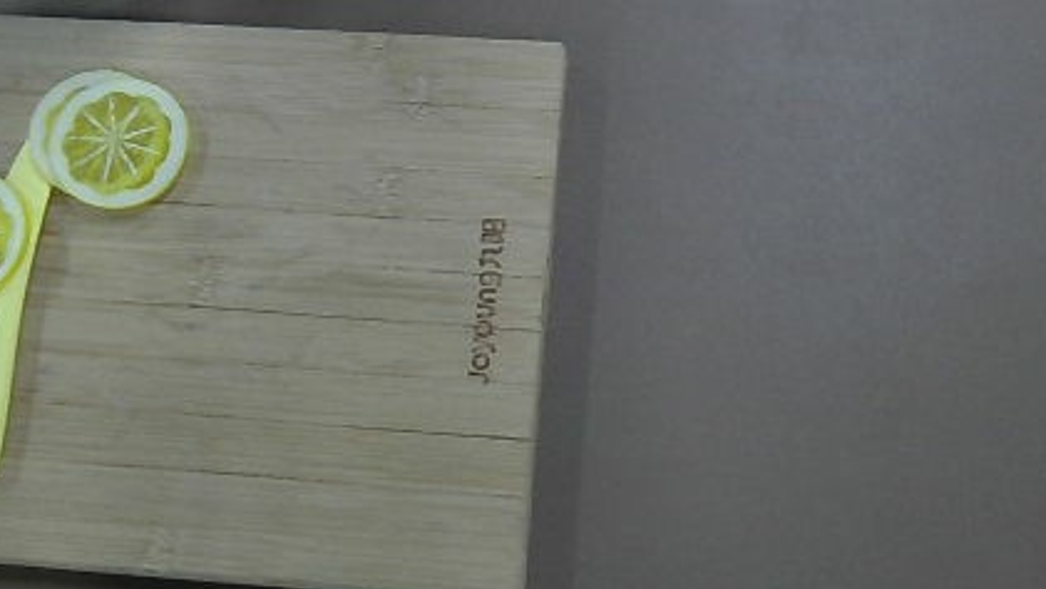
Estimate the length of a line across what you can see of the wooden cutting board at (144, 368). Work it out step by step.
True size ≈ 23.8 cm
Edges: (129, 573), (171, 25)
Apparent size = √((171 - 129)² + (573 - 25)²) = 550 px
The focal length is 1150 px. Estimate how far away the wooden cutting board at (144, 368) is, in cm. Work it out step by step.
Distance = focal length · true size / apparent size = 1150 · 23.8 / 550 = 49.8 cm
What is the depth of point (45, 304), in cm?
48.0
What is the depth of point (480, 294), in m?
0.471
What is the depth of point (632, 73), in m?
0.511
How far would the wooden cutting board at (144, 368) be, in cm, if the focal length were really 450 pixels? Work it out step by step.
Distance = focal length · true size / apparent size = 450 · 23.8 / 550 = 19.5 cm
